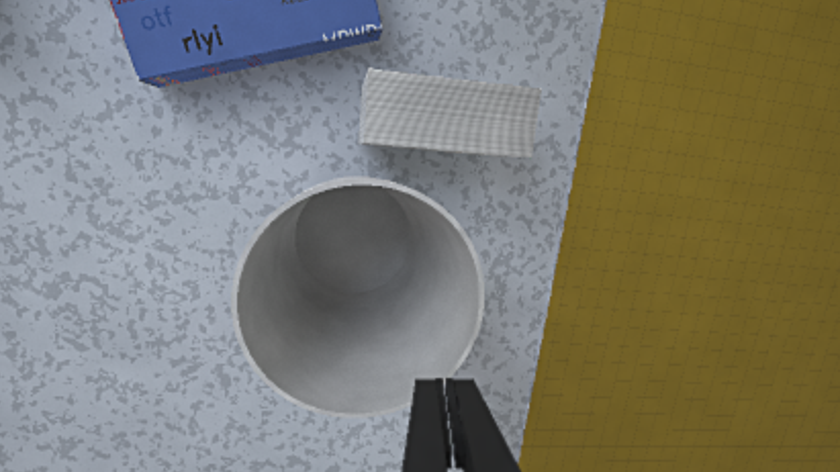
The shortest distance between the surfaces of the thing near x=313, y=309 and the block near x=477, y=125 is 0.015 m.
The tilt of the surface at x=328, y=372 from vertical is 3°.
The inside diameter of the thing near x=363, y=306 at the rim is 0.084 m.
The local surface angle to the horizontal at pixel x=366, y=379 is 87°.
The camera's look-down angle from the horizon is 74°.
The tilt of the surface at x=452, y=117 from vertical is 90°.
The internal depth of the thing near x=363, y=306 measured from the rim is 0.114 m.
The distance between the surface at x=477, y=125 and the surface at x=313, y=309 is 0.125 m.
